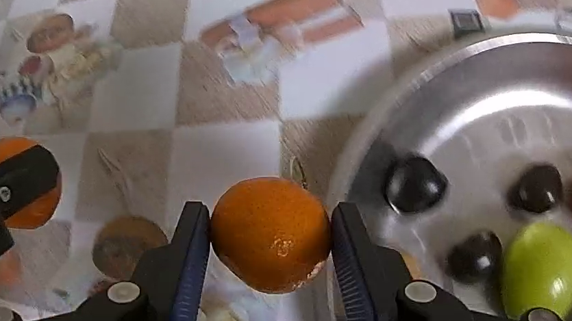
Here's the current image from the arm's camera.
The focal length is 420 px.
Prompt: Starting at the dark cherry at (414, 187) in the picture, which direction, right or left, leads horizontally to the orange at (269, 230)?
Response: left

Prompt: A laser rangefinder at the camera fires one pulse that strikes both the orange at (269, 230) and the dark cherry at (414, 187). Does the reflection off the orange at (269, 230) come back later?
Response: no

Prompt: When swapping the orange at (269, 230) and the dark cherry at (414, 187), which object travels toward the right of the frame: the dark cherry at (414, 187) or the orange at (269, 230)?
Response: the orange

Prompt: Does the orange at (269, 230) fall short of being as close to the camera as the dark cherry at (414, 187)?
Response: no

